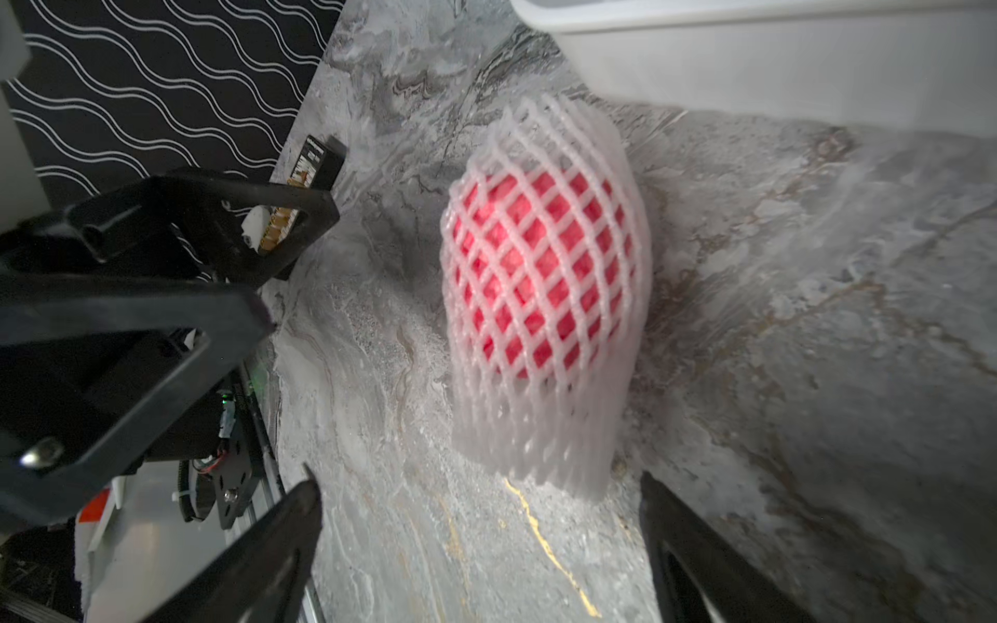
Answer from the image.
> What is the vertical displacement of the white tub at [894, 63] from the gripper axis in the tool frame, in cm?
up 9.9 centimetres
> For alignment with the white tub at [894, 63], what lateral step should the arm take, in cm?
right 10.0 centimetres
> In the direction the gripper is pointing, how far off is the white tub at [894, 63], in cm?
3.9 centimetres
